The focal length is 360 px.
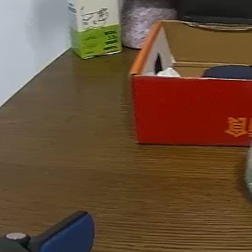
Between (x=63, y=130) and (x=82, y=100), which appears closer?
(x=63, y=130)

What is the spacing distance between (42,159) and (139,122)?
0.100 metres

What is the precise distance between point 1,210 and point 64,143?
10.6 centimetres

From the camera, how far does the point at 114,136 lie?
1.215ft

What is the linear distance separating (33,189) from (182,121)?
14.6 centimetres

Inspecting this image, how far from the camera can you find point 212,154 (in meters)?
0.325

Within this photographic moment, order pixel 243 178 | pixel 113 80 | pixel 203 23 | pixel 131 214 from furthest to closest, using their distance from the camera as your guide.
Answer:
pixel 203 23
pixel 113 80
pixel 243 178
pixel 131 214

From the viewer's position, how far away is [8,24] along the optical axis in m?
0.799

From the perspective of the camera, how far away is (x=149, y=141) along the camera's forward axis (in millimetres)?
347

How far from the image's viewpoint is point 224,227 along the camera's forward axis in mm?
244

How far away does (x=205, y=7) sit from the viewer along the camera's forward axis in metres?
0.565

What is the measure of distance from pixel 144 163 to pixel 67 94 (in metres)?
0.191

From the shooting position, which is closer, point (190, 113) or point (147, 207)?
point (147, 207)

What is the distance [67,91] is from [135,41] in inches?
7.68

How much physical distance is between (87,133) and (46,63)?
0.487 m

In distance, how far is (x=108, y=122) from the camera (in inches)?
15.63

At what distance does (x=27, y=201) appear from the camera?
0.948ft

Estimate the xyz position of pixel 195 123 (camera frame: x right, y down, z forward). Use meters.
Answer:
(0.064, -0.002, 0.326)

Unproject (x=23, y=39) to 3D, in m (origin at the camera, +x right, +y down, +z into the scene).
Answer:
(-0.246, -0.198, 0.805)

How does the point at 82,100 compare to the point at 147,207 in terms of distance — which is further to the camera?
the point at 82,100

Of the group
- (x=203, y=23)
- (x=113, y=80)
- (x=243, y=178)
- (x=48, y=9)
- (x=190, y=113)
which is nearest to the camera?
(x=243, y=178)

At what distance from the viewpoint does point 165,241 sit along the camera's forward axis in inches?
9.44

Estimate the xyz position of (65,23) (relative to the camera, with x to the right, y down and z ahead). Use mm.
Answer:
(-138, -219, 761)
